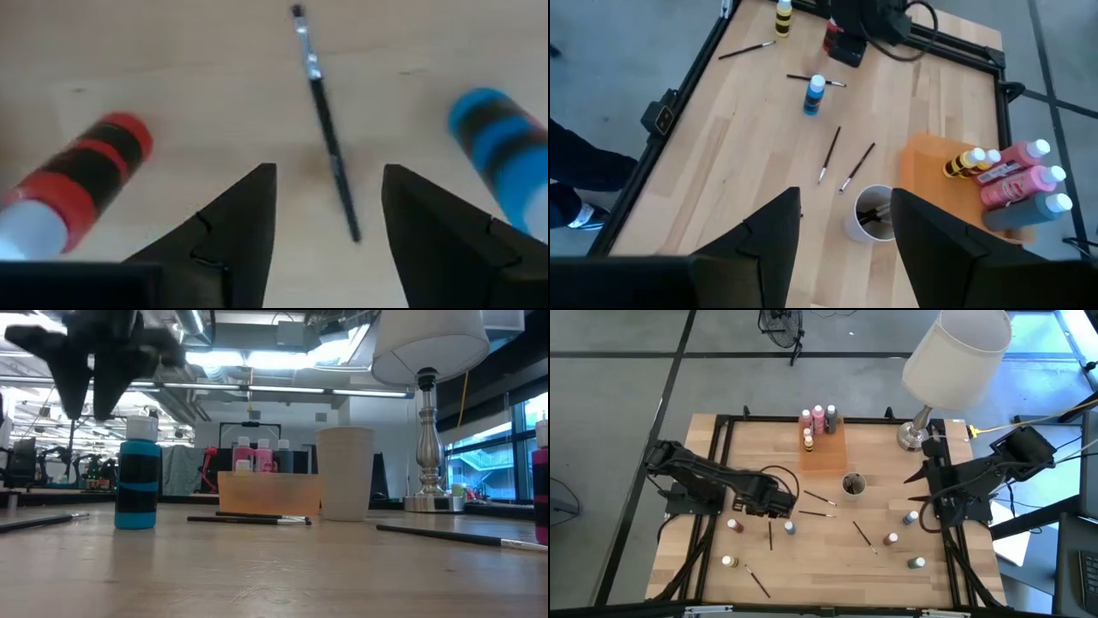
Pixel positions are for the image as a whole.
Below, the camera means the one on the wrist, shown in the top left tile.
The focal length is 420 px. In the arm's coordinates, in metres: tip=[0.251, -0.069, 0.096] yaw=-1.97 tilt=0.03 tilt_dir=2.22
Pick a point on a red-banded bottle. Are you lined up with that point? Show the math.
Red-banded bottle: pixel (68, 195)
Going straight down, the gripper lands at: (314, 70)
Error right in the image ≈ -0.098 m
Error up in the image ≈ -0.032 m
Image right, in the arm's axes = (cos(yaw), sin(yaw)) = (cos(-1.97), sin(-1.97)) = (-0.389, -0.921)
Image up, in the arm's axes = (-sin(yaw), cos(yaw)) = (0.921, -0.389)
Move = error right × image right + error up × image up = -0.098 × (-0.389, -0.921) + (-0.032) × (0.921, -0.389) = (0.009, 0.103) m
Target = tip + move = (0.251, -0.069) + (0.009, 0.103) = (0.260, 0.034) m
Length of the move = √(0.009² + 0.103²) = 0.103 m
Lined up (within 0.02 m)? 0.103 ≥ 0.02, so no
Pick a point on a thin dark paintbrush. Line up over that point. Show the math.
Thin dark paintbrush: pixel (325, 131)
Going straight down, the gripper lands at: (314, 70)
Error right in the image ≈ 0.006 m
Error up in the image ≈ -0.033 m
Image right, in the arm's axes = (cos(yaw), sin(yaw)) = (cos(-1.97), sin(-1.97)) = (-0.389, -0.921)
Image up, in the arm's axes = (-sin(yaw), cos(yaw)) = (0.921, -0.389)
Move = error right × image right + error up × image up = 0.006 × (-0.389, -0.921) + (-0.033) × (0.921, -0.389) = (-0.033, 0.007) m
Target = tip + move = (0.251, -0.069) + (-0.033, 0.007) = (0.218, -0.062) m
Length of the move = √((-0.033)² + 0.007²) = 0.034 m
Already lined up (within 0.02 m)? 0.034 ≥ 0.02, so no
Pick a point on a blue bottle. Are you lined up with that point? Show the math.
Blue bottle: pixel (530, 170)
Going straight down, the gripper lands at: (314, 70)
Error right in the image ≈ 0.074 m
Error up in the image ≈ -0.016 m
Image right, in the arm's axes = (cos(yaw), sin(yaw)) = (cos(-1.97), sin(-1.97)) = (-0.389, -0.921)
Image up, in the arm's axes = (-sin(yaw), cos(yaw)) = (0.921, -0.389)
Move = error right × image right + error up × image up = 0.074 × (-0.389, -0.921) + (-0.016) × (0.921, -0.389) = (-0.044, -0.062) m
Target = tip + move = (0.251, -0.069) + (-0.044, -0.062) = (0.207, -0.131) m
Length of the move = √((-0.044)² + (-0.062)²) = 0.076 m
Lined up (within 0.02 m)? 0.076 ≥ 0.02, so no
